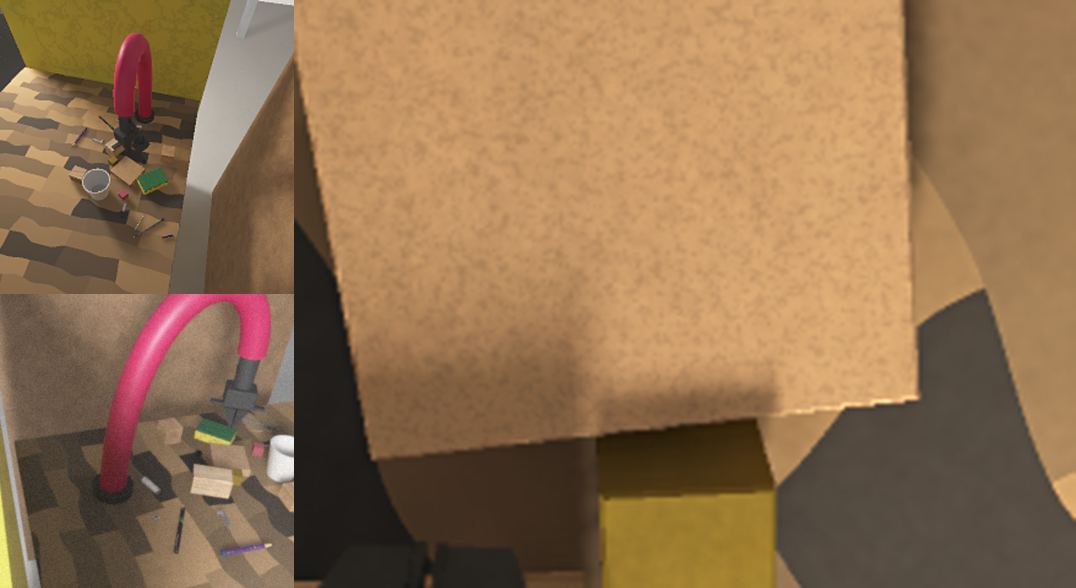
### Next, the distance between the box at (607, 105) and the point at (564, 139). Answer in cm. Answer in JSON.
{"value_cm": 0.8}

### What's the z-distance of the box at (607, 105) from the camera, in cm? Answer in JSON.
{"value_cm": 19.2}

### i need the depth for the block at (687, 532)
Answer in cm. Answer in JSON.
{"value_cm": 21.2}

